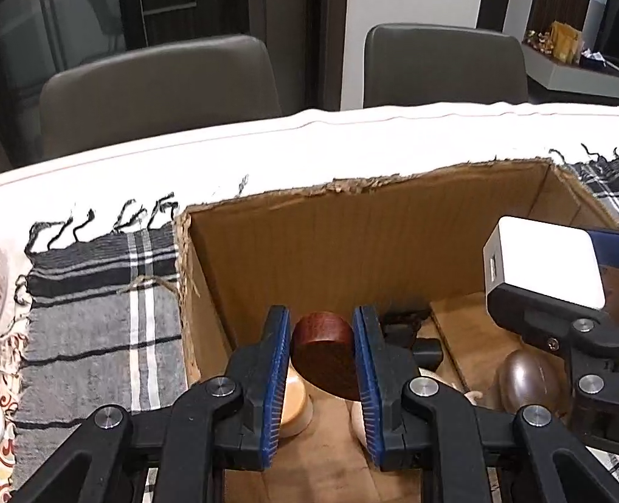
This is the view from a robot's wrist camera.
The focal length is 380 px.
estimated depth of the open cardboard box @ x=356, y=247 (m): 0.215
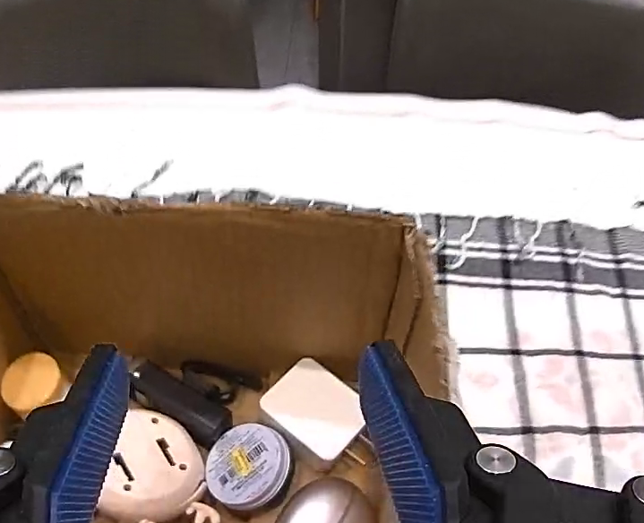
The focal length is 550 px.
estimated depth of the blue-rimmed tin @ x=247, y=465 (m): 0.281
